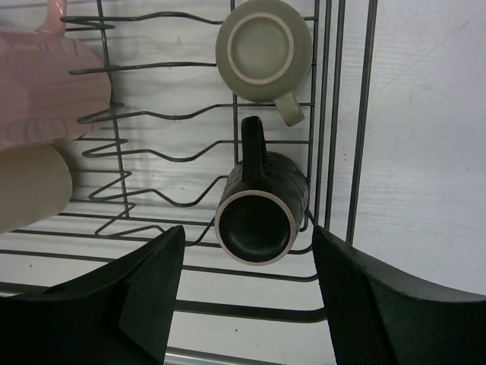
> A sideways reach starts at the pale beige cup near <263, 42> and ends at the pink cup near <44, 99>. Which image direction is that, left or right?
left
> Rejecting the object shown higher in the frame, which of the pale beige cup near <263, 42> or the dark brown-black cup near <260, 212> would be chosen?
the dark brown-black cup
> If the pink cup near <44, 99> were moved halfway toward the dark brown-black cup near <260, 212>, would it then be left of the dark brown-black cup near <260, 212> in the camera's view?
yes
